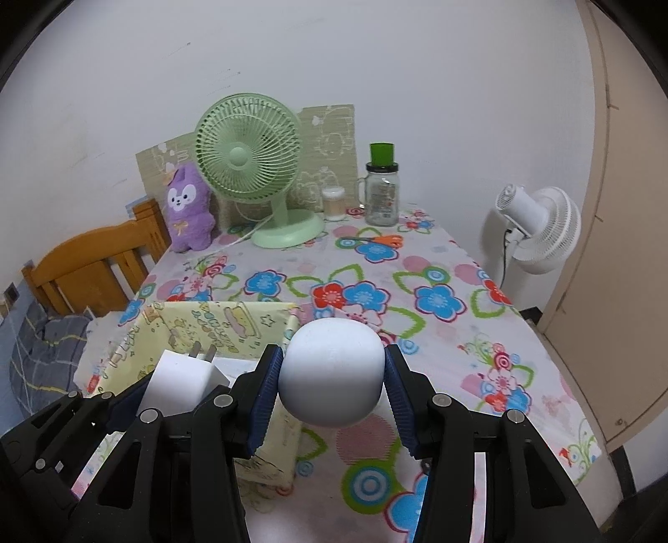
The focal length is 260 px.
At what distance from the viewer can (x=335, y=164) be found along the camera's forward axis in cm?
60.3

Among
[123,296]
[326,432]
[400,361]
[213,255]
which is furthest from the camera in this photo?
[123,296]

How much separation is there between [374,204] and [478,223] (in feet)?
1.492

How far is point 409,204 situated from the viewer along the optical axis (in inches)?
26.42

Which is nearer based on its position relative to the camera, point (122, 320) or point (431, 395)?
point (431, 395)

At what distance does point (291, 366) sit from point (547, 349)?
1504 mm

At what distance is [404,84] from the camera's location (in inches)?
18.79

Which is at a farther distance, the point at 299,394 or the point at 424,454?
the point at 299,394

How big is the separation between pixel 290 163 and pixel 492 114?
630 mm

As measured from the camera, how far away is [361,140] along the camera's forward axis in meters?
0.570

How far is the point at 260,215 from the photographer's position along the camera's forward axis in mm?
655

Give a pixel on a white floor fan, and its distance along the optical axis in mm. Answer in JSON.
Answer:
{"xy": [539, 229], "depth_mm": 543}

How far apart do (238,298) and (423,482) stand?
14.55 inches

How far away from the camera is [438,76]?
45.9cm

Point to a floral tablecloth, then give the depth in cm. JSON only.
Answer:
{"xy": [439, 301], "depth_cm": 36.1}

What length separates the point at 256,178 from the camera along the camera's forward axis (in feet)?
1.326

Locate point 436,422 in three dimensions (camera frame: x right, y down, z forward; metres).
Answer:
(0.033, 0.043, 0.069)

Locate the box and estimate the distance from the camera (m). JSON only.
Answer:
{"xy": [217, 318], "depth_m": 0.256}

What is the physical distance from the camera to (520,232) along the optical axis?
1.951ft

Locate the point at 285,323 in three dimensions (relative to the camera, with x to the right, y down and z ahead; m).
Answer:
(-0.046, 0.037, 0.249)
